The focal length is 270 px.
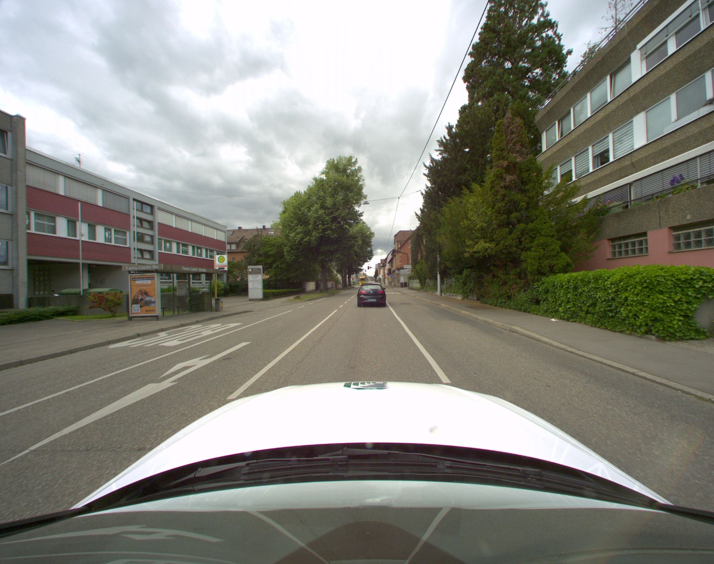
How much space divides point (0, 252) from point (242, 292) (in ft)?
81.4

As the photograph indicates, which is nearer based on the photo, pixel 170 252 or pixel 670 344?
pixel 670 344

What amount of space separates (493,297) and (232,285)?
124 ft

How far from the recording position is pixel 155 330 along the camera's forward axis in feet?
33.0

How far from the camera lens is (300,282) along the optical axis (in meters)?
40.5

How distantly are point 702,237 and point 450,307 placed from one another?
8.55 metres

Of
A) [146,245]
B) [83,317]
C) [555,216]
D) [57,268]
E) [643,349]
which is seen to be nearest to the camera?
[643,349]

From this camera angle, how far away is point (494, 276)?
13.5 meters

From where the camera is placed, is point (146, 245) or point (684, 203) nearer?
point (684, 203)

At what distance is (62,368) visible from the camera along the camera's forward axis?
230 inches

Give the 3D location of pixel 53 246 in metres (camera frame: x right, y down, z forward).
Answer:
(-21.42, -2.32, 18.56)

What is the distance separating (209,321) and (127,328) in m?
3.29

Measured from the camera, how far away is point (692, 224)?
761 centimetres

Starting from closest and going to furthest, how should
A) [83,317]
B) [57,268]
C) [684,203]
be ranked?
[684,203], [83,317], [57,268]

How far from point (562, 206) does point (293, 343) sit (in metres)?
10.9

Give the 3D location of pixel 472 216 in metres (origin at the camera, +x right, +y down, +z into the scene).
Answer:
(4.60, -2.66, 11.17)

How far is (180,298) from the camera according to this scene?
52.7 feet

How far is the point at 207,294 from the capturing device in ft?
53.3

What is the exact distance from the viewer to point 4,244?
15.7 metres

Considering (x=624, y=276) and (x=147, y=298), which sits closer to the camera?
(x=624, y=276)

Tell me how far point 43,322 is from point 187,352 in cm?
1416

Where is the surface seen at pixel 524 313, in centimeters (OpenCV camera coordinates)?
(615, 123, 1012)

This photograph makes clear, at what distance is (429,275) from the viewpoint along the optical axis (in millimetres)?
26691
